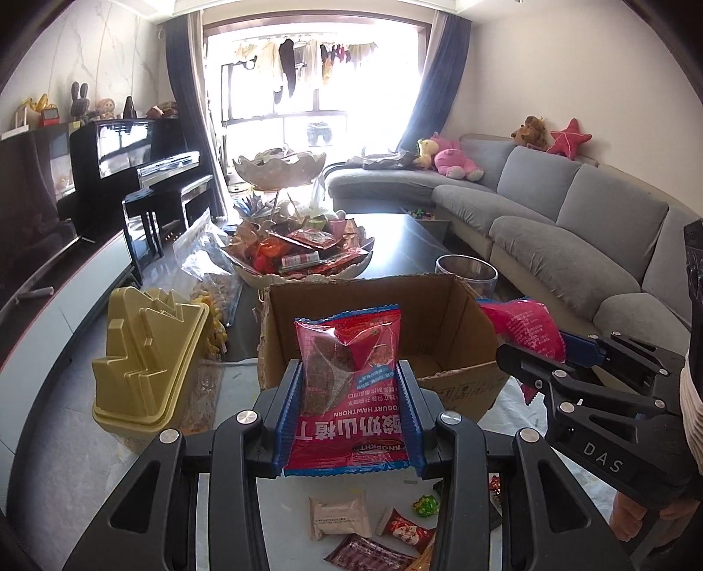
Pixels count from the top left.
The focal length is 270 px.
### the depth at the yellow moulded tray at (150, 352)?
approximately 217 mm

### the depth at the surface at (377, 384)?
approximately 110 mm

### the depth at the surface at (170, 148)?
approximately 1793 mm

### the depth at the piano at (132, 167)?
approximately 954 mm

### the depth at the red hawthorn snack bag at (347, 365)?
approximately 117 mm

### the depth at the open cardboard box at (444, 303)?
approximately 339 mm

